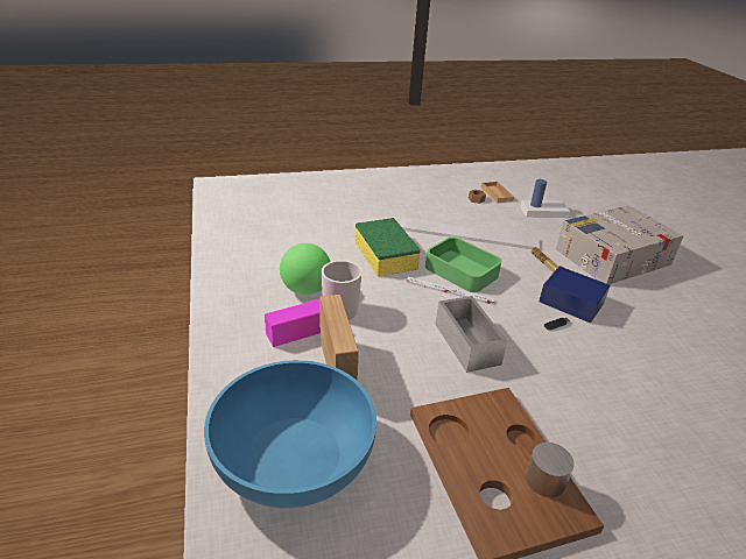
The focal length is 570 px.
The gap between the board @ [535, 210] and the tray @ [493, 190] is 2.1 centimeters.
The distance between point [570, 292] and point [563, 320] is 3.7 centimeters.
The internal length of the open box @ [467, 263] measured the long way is 8.5 centimeters.
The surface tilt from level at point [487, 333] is 89 deg.
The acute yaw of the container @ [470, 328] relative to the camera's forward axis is 20 deg.
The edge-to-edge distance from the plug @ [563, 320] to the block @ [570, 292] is 1.3 centimeters.
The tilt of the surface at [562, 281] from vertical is 90 deg.
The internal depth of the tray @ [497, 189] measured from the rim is 0.8 centimeters.
